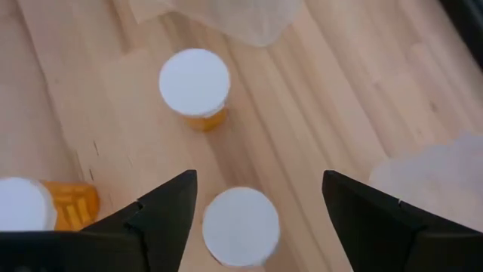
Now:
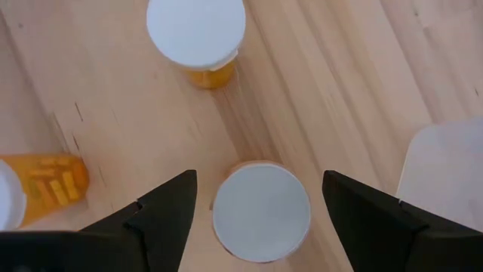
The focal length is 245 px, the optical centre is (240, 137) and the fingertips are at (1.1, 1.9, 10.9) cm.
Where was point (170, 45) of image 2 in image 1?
[177, 100]
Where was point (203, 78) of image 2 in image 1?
[199, 123]
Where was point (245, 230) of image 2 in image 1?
[228, 240]
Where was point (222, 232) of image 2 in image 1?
[210, 242]
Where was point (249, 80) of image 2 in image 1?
[236, 125]
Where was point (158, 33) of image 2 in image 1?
[168, 91]
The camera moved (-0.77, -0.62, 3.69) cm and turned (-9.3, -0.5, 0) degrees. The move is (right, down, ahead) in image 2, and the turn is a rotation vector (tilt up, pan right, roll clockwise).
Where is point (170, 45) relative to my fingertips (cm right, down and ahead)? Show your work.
Same point in image 1: (177, 100)
Lens distortion: small
With the camera's turn undone = (177, 100) rotated by (9.3, 0.5, 0) degrees = (177, 58)
Parallax in y = 58 - 45 = 13 px
Pixels from centre = 58 - 137 = -79 px
Depth = (focal length · move down - pixels from centre · move ahead) / parallax = (245 · (-0.62) - (-79) · 3.69) / 13 = (-151.9 - (-291.51)) / 13 = 139.61 / 13 = 10.7 cm
Right of the camera = (x - centre x) · depth / focal length = (170 - 240) · 10.7 / 245 = -3.1 cm
Down from the camera = (y - centre y) · depth / focal length = (45 - 137) · 10.7 / 245 = -4.0 cm
Offset = (right, down, depth) - fingertips = (-3.1, -4.0, 10.7) - (1.1, 1.9, 10.9) = (-4.2, -5.9, -0.2) cm
Would the fingertips close on that exact spot? no
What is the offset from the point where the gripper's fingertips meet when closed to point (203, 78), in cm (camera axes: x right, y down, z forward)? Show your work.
Same point in image 1: (199, 123)
Lens distortion: small
With the camera's turn undone = (199, 123) rotated by (9.3, 0.5, 0) degrees = (200, 82)
Parallax in y = 82 - 78 = 4 px, too small to triangulate
Depth by eye ≈ 14.5 cm
Right of the camera = (x - centre x) · depth / focal length = (203 - 240) · 14.5 / 245 = -2.2 cm
Down from the camera = (y - centre y) · depth / focal length = (78 - 137) · 14.5 / 245 = -3.5 cm
Offset = (right, down, depth) - fingertips = (-2.2, -3.5, 14.5) - (1.1, 1.9, 10.9) = (-3.3, -5.4, 3.6) cm
Would the fingertips close on that exact spot? no
